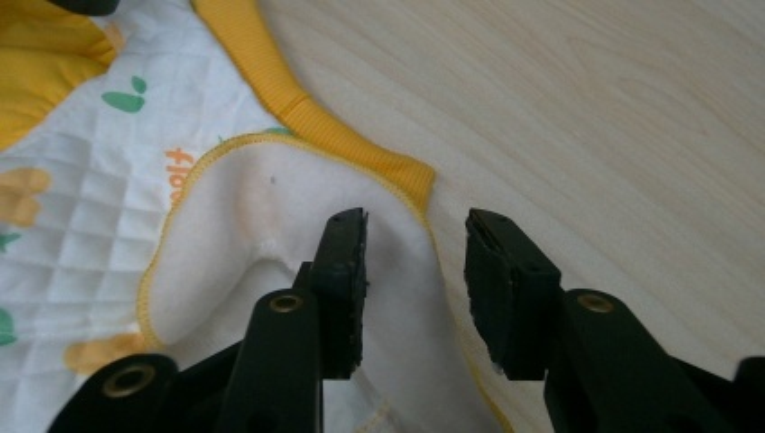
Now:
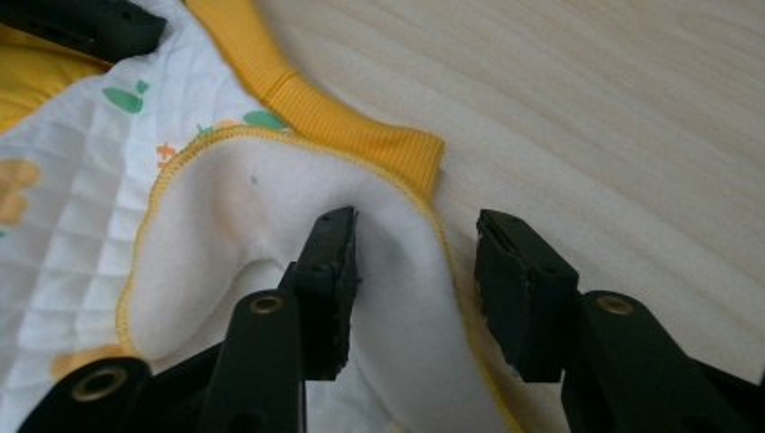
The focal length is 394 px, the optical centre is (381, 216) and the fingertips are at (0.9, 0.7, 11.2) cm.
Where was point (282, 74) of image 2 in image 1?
[296, 96]
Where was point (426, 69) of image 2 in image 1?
[409, 102]
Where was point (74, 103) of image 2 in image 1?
[78, 112]
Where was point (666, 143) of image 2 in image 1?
[602, 185]
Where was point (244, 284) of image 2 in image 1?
[251, 281]
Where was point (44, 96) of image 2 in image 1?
[48, 105]
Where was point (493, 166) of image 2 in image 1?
[461, 194]
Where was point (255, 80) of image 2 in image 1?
[271, 98]
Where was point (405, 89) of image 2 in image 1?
[389, 118]
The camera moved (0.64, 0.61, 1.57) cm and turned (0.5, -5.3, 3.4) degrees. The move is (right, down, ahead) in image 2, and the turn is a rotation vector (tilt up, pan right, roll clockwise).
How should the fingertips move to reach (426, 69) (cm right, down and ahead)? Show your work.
Match in image 1: (409, 102)
Lens distortion: small
With the camera's turn undone = (409, 102) rotated by (-0.5, 5.3, -3.4) degrees = (439, 102)
Shift in y = 102 - 69 = 33 px
Pixels from centre = 102 - 216 = -114 px
Depth = (focal length * move down - pixels from centre * move ahead) / shift = (394 * 0.61 - (-114) * 1.57) / 33 = (240.34 - (-178.98)) / 33 = 419.32 / 33 = 12.7 cm
Right of the camera = (x - centre x) * depth / focal length = (426 - 381) * 12.7 / 394 = 1.5 cm
Down from the camera = (y - centre y) * depth / focal length = (69 - 216) * 12.7 / 394 = -4.7 cm
Offset = (right, down, depth) - fingertips = (1.5, -4.7, 12.7) - (0.9, 0.7, 11.2) = (0.6, -5.4, 1.5) cm
Would the fingertips close on that exact spot? no
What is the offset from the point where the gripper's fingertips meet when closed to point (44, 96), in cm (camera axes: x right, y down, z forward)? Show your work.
Match in image 1: (48, 105)
Lens distortion: small
With the camera's turn undone = (48, 105) rotated by (-0.5, 5.3, -3.4) degrees = (101, 134)
Shift in x = 101 - 44 = 57 px
Pixels from centre = 101 - 381 = -280 px
Depth = (focal length * move right - pixels from centre * move ahead) / shift = (394 * 0.64 - (-280) * 1.57) / 57 = (252.16 - (-439.6)) / 57 = 691.76 / 57 = 12.1 cm
Right of the camera ≈ -10.5 cm
Down from the camera ≈ -3.7 cm
Offset = (right, down, depth) - fingertips = (-10.5, -3.7, 12.1) - (0.9, 0.7, 11.2) = (-11.4, -4.4, 0.9) cm
Would the fingertips close on that exact spot? no
